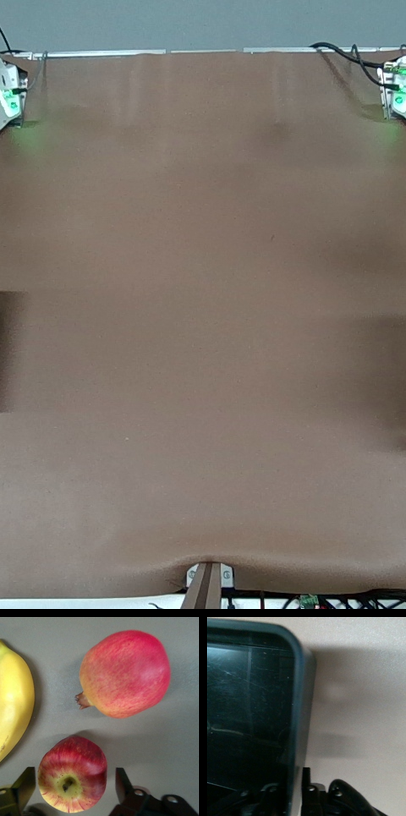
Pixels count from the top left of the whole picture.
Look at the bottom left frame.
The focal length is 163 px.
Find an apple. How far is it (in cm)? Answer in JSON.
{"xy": [72, 773], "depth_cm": 14.3}
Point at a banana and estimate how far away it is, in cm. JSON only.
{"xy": [1, 713], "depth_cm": 17.3}
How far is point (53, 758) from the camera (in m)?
0.147
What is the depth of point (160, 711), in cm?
18.4
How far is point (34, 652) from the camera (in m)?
0.195
